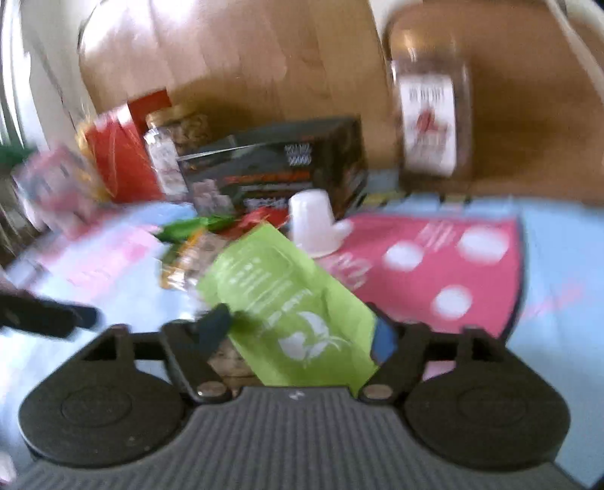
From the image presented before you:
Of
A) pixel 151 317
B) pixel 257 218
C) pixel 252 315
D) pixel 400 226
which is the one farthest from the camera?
pixel 257 218

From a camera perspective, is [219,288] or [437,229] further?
[437,229]

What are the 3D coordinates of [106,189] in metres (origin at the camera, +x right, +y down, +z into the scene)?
(-0.410, -0.116, 0.496)

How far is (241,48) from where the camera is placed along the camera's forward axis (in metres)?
0.37

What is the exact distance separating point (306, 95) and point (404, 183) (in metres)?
0.22

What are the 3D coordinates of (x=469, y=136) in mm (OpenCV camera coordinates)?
(187, -116, 246)

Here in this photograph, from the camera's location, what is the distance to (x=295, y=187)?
0.26 m

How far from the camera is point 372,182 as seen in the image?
0.32m

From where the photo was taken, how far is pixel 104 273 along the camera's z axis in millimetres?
279

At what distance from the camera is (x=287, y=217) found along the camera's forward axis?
0.27 m

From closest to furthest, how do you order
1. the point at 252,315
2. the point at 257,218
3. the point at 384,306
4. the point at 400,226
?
the point at 252,315, the point at 384,306, the point at 400,226, the point at 257,218

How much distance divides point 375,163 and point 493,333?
12.41 inches

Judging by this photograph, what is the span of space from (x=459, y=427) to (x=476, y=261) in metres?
0.16

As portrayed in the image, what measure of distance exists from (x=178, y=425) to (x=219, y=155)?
26.9cm

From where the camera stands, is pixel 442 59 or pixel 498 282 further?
pixel 442 59

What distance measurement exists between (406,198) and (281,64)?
11.40 inches

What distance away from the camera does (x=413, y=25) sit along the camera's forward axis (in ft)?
0.83

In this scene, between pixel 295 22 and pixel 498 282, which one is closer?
pixel 498 282

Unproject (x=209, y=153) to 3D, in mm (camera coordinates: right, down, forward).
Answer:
(-92, -95, 277)

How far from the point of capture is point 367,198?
0.29 metres

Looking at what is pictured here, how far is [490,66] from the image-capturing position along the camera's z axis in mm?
239

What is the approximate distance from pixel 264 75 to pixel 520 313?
17.79 inches

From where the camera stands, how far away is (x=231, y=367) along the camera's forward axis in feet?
0.43
